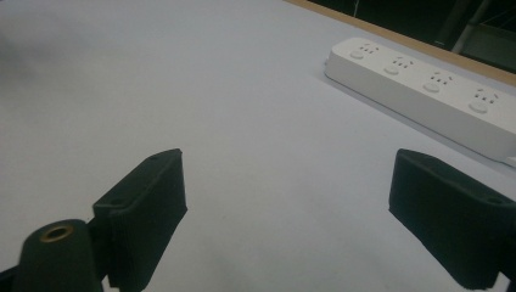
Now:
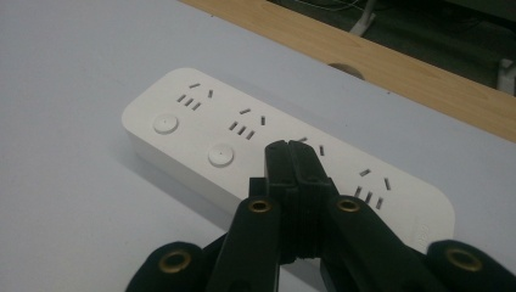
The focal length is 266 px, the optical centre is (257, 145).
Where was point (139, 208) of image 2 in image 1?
[333, 97]
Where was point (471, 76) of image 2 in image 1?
out of view
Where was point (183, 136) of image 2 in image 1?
[368, 60]
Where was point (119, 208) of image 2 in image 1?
[323, 95]
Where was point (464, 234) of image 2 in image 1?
out of view
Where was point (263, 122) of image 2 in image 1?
[412, 62]
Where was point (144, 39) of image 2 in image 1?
[315, 31]
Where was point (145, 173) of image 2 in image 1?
[333, 84]
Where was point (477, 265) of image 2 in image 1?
on the gripper
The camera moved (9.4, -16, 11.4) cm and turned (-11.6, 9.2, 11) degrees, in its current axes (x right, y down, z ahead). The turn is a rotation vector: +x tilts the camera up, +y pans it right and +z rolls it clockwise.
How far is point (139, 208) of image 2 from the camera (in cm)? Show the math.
Match in image 1: (333, 97)
Lens distortion: small
Corrected for the turn = (333, 97) rotated by (11.6, -9.2, -11) degrees = (276, 31)
Parallax in y = 31 - 208 = -177 px
Pixels from centre = 31 - 145 = -114 px
Depth = (focal length · move down - pixels from centre · move ahead) / parallax = (266 · (-16) - (-114) · 11.4) / (-177) = (-4256 - (-1299.6)) / (-177) = -2956.4 / (-177) = 16.7 cm
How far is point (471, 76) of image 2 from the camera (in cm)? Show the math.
Match in image 1: out of view, so can't triangulate
Depth ≈ 129.1 cm
